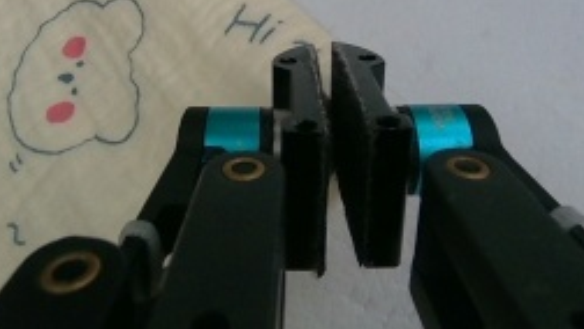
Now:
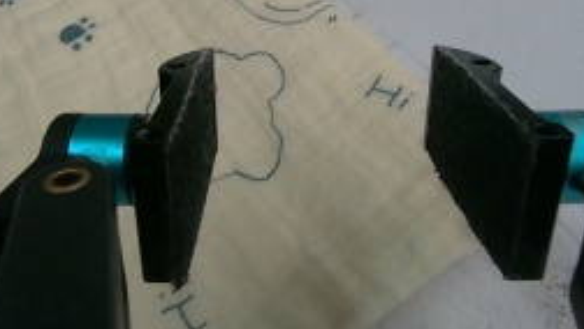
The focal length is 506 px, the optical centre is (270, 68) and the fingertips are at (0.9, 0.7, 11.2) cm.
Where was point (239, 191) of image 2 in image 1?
[95, 156]
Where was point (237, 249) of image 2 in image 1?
[84, 218]
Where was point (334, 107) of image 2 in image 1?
[193, 51]
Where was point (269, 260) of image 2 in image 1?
[115, 227]
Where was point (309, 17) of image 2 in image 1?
out of view
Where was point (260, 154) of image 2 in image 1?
[120, 113]
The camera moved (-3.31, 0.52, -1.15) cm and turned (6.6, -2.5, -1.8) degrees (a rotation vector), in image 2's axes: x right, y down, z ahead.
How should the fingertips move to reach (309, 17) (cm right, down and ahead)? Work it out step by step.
Same point in image 1: out of view, so can't triangulate
Depth by eye ≈ 19.9 cm
Right of the camera = (x − centre x) × depth ÷ focal length = (309 − 270) × 19.9 ÷ 506 = 1.5 cm
Down from the camera = (y − centre y) × depth ÷ focal length = (17 − 68) × 19.9 ÷ 506 = -2.0 cm
From the fingertips = (right, down, depth) − fingertips = (1.5, -2.0, 19.9) − (0.9, 0.7, 11.2) = (0.6, -2.7, 8.7) cm
Between the fingers? no
